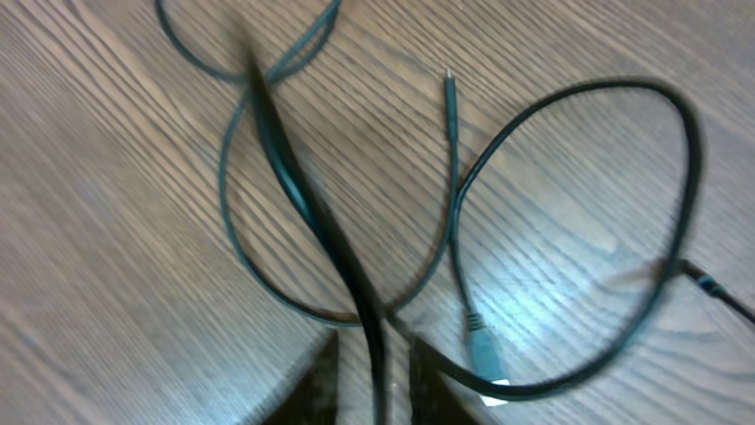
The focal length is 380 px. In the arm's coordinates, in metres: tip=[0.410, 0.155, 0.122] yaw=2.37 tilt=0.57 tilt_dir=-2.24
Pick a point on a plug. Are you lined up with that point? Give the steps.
Plug: at (486, 360)
Spot straight below the gripper: (391, 295)
Offset right in the image ≈ 0.054 m
Offset up in the image ≈ -0.035 m
Image right, in the arm's axes = (cos(yaw), sin(yaw)) = (cos(2.37), sin(2.37)) = (-0.717, 0.697)
Image up, in the arm's axes = (-sin(yaw), cos(yaw)) = (-0.697, -0.717)
Move = offset right · image right + offset up · image up = 0.054 · (-0.717, 0.697) + (-0.035) · (-0.697, -0.717) = (-0.014, 0.063) m
New position = tip + move = (0.410, 0.155) + (-0.014, 0.063) = (0.396, 0.218) m
Distance to move = √((-0.014)² + 0.063²) = 0.065 m
Lined up (within 0.02 m)? 0.065 ≥ 0.02, so no
